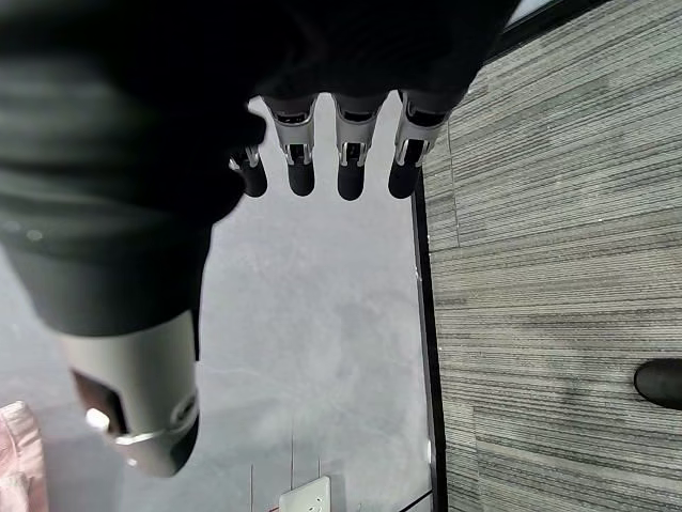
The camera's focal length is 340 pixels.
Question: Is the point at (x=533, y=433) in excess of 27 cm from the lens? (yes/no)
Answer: yes

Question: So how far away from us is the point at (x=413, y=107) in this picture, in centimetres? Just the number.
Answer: 12.1

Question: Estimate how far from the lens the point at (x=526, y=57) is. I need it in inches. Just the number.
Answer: 27.2

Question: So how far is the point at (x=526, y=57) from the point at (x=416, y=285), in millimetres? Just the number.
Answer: 491

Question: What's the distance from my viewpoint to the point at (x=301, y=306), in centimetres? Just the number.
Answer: 48.1

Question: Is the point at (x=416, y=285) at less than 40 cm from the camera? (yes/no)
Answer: no

